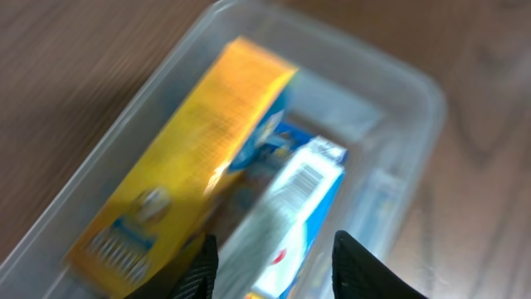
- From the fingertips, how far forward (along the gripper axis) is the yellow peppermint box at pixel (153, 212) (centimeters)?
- About 2.8 centimeters.
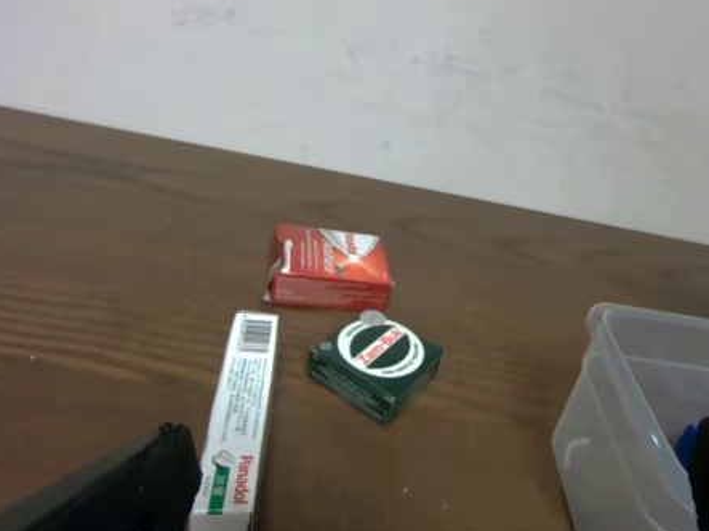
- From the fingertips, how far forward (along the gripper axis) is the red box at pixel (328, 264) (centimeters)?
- About 27.5 centimeters.
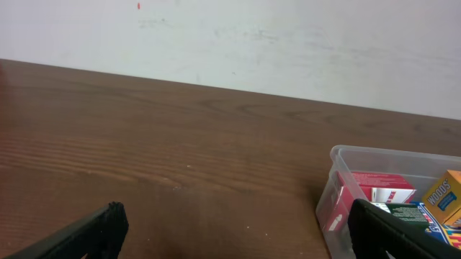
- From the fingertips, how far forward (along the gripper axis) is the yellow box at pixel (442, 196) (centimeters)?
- About 15.0 centimeters.
